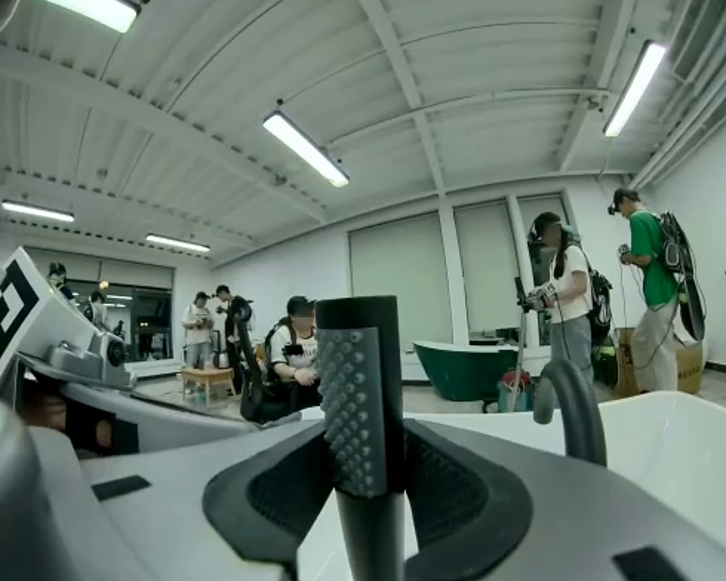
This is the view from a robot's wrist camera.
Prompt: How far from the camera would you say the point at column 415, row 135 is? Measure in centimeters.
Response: I'd estimate 224.1 cm.

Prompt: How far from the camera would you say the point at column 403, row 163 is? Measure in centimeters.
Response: Approximately 273.2 cm.

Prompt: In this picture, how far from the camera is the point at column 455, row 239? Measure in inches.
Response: Depth: 119.2 in.

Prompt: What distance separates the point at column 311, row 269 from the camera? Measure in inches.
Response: The depth is 159.2 in.

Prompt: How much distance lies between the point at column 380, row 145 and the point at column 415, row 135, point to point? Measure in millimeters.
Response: About 423 mm apart.

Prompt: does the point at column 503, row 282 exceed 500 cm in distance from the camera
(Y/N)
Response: N

